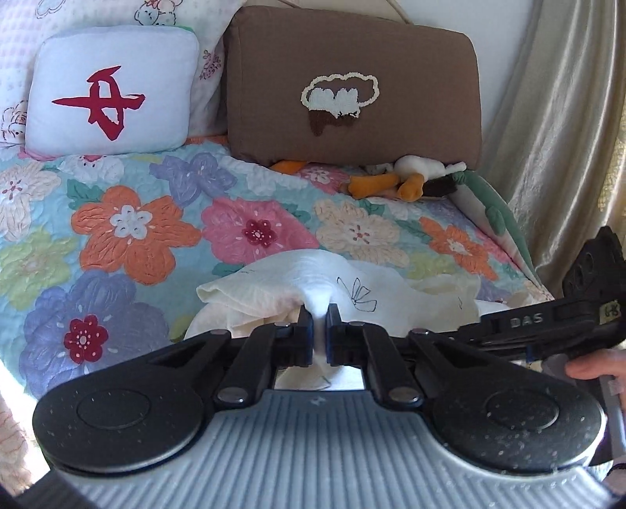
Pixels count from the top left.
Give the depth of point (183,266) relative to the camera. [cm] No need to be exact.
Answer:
~29 cm
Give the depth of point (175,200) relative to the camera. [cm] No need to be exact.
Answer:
~37 cm
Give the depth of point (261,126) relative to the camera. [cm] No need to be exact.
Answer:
~49 cm
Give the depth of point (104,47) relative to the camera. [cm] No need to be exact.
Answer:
~30 cm
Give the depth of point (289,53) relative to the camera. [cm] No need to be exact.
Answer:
~45 cm
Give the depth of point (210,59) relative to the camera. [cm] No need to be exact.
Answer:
~46 cm
